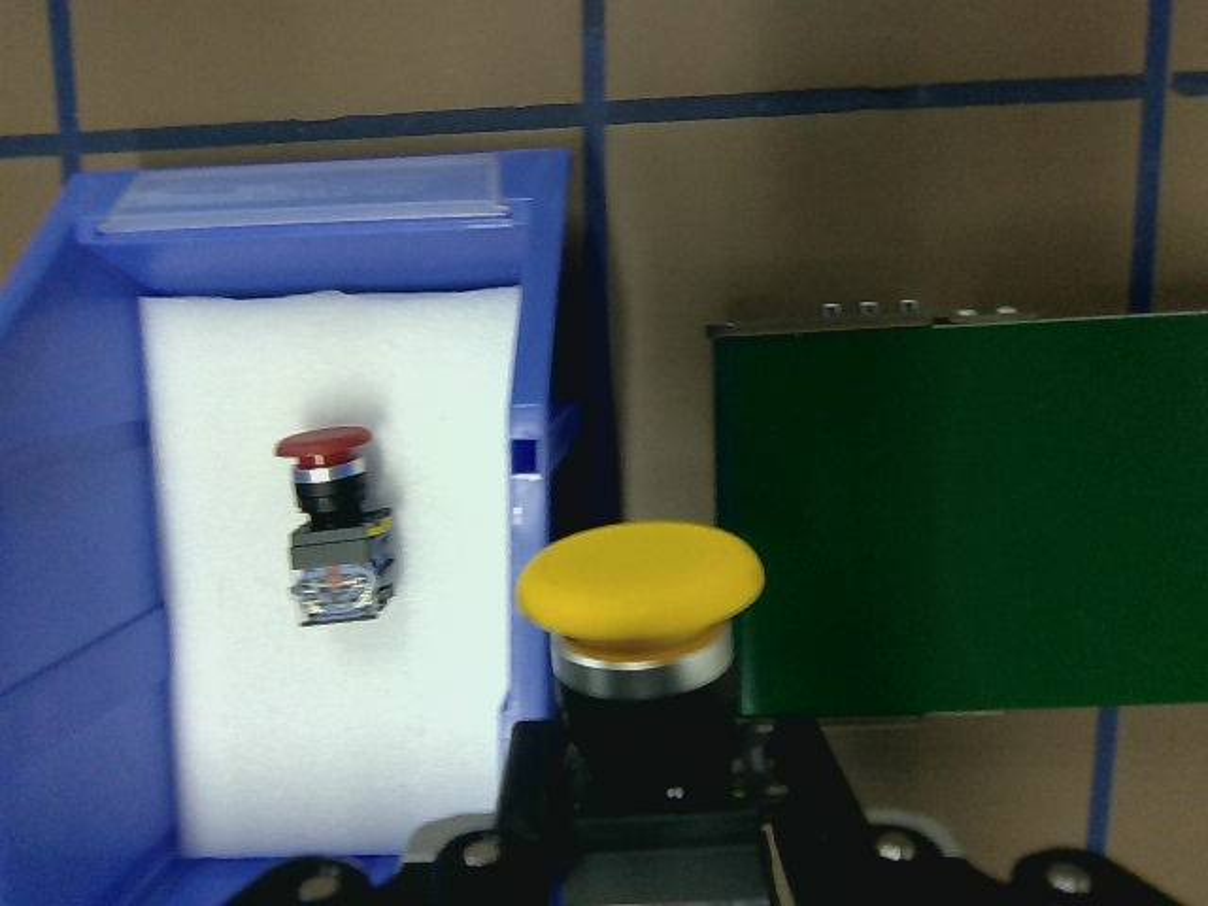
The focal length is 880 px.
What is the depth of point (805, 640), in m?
0.342
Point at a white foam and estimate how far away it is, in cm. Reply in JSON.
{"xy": [329, 737], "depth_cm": 39.6}
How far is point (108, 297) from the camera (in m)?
0.352
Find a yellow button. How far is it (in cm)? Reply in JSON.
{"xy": [638, 589], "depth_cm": 13.9}
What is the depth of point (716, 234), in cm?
38.8
